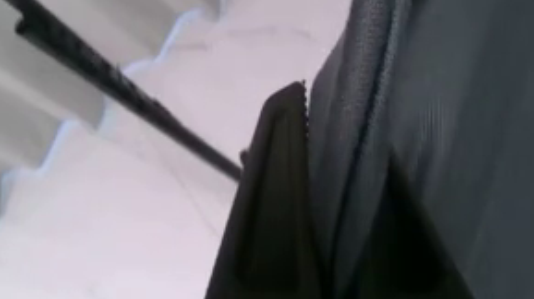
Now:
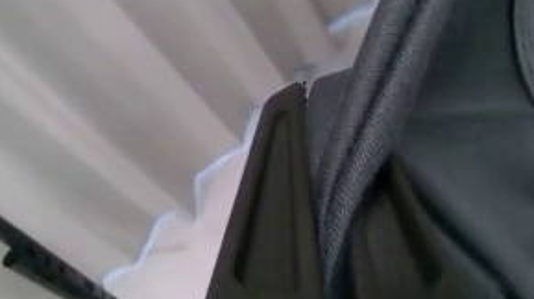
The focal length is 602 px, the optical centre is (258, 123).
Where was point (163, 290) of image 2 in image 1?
[183, 90]
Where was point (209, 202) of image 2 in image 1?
[234, 5]
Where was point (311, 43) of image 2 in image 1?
out of view
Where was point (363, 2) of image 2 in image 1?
out of view
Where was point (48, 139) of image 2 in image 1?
out of view
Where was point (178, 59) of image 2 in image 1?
out of view
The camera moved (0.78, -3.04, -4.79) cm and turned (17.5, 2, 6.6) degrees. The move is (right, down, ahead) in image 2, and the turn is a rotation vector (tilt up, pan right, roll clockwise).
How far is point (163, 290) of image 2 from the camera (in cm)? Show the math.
Same point in image 1: (183, 90)
Lens distortion: small
With the camera's turn undone = (183, 90) rotated by (-17.5, -2, -6.6) degrees = (166, 288)
Parallax in x = 166 - 163 = 3 px, too small to triangulate
Depth ≈ 149.6 cm
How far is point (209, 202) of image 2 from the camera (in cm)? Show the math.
Same point in image 1: (234, 5)
Lens distortion: small
With the camera's turn undone = (234, 5) rotated by (-17.5, -2, -6.6) degrees = (211, 195)
Parallax in y = 195 - 202 = -7 px, too small to triangulate
Depth ≈ 159.8 cm
